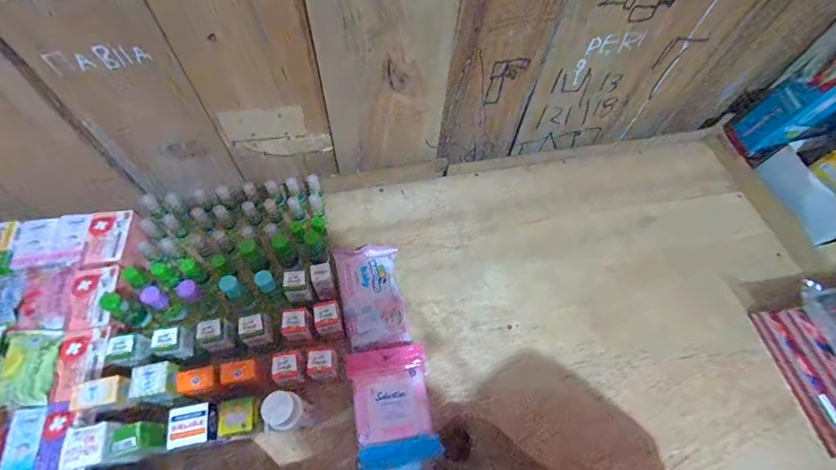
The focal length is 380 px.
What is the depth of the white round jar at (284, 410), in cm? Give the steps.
Edges: (259, 410), (304, 410)
Actual span ≈ 4.9 cm
Span in the image = 304 - 259 = 45 px
Distance from the camera = focal length * actual span / span in the image = 380 * 4.9 / 45 = 41.4 cm
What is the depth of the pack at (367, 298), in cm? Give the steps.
Edges: (364, 246), (380, 348)
Actual span ≈ 16.1 cm
Span in the image = sqrt((380 - 364)^2 + (348 - 246)^2) = 103 px
Distance from the camera = focal length * actual span / span in the image = 380 * 16.1 / 103 = 59.4 cm
